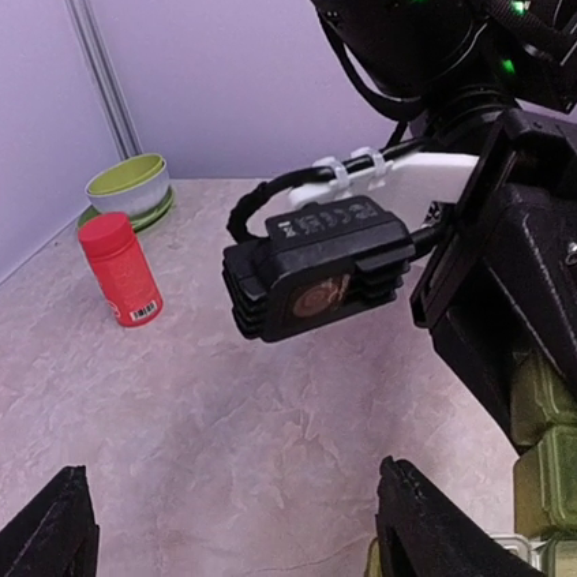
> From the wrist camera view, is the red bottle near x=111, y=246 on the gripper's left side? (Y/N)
Y
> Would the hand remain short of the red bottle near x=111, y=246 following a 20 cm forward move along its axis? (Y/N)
Y
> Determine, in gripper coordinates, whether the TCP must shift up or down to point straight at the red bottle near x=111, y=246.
down
